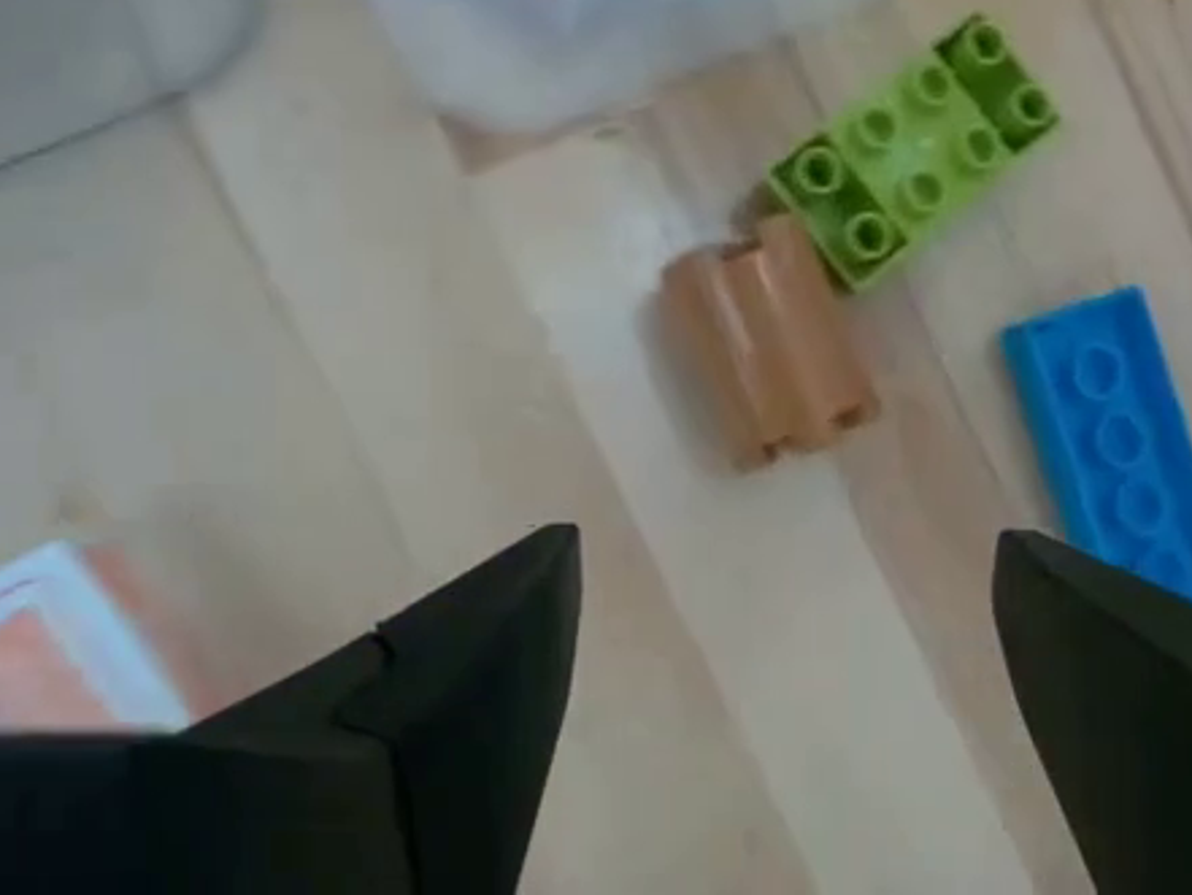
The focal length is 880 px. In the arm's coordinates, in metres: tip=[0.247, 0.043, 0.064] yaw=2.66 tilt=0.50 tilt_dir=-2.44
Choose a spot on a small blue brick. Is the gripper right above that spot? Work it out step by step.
Small blue brick: at (1106, 423)
Where the gripper would land: (684, 535)
Error right in the picture ≈ 0.096 m
Error up in the picture ≈ 0.024 m
Picture right, in the arm's axes = (cos(yaw), sin(yaw)) = (cos(2.66), sin(2.66)) = (-0.886, 0.463)
Picture up, in the arm's axes = (-sin(yaw), cos(yaw)) = (-0.463, -0.886)
Move = error right · picture right + error up · picture up = 0.096 · (-0.886, 0.463) + 0.024 · (-0.463, -0.886) = (-0.096, 0.023) m
Goal = tip + move = (0.247, 0.043) + (-0.096, 0.023) = (0.151, 0.066) m
Length of the move = √((-0.096)² + 0.023²) = 0.099 m
Lined up (within 0.02 m)? 0.099 ≥ 0.02, so no
